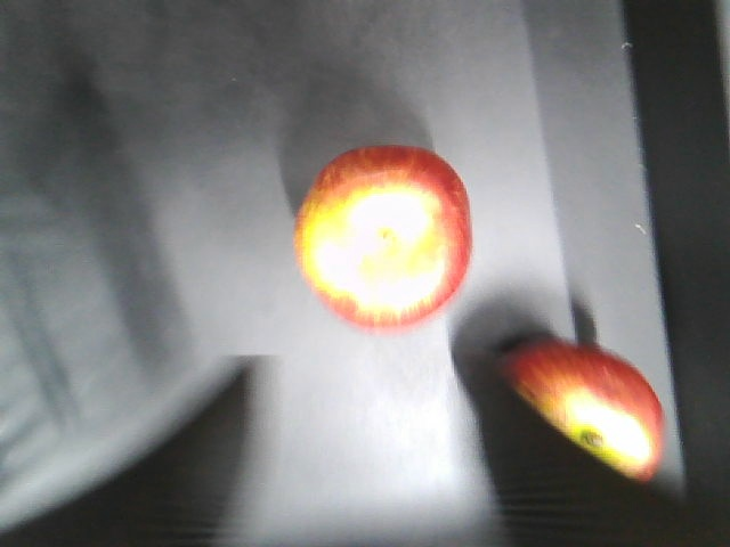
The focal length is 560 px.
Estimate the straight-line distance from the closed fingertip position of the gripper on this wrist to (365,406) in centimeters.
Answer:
18.5

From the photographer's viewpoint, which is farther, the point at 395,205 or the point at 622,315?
the point at 622,315

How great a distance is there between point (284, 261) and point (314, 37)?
110mm

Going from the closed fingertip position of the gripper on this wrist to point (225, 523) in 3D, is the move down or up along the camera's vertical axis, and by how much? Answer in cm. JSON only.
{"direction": "down", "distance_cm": 1.9}

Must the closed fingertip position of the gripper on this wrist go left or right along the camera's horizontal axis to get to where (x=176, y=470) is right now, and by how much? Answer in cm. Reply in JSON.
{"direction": "left", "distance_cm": 2.6}

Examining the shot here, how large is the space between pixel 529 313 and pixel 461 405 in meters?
0.06

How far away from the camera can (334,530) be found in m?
0.31

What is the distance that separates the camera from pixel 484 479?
0.381ft

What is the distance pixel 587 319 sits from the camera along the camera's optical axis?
0.943ft

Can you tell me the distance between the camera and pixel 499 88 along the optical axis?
10.63 inches

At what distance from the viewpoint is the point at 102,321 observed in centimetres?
29.8

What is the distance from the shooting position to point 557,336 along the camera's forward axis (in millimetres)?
290

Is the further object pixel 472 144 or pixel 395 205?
pixel 472 144

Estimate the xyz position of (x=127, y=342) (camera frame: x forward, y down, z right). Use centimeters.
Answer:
(29.9, 4.4, -12.3)

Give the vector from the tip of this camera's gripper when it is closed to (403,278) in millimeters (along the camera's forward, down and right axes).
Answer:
(89, -23, 15)

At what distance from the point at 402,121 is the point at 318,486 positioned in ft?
0.64

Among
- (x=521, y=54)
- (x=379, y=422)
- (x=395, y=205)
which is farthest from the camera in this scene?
(x=379, y=422)

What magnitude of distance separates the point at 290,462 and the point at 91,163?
0.18 metres

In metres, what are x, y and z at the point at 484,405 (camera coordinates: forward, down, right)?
(0.117, 0.030, 0.025)

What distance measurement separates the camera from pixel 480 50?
267 mm

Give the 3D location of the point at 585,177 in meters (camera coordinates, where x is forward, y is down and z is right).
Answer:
(0.276, -0.040, 0.108)

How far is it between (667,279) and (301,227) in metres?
0.18

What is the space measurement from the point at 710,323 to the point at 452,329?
0.387 ft

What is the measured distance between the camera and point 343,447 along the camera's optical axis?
302 mm

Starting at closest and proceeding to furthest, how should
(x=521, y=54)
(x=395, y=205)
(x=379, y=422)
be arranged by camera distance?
(x=395, y=205), (x=521, y=54), (x=379, y=422)

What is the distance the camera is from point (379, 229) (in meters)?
0.21

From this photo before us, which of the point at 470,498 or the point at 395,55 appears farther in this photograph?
the point at 470,498
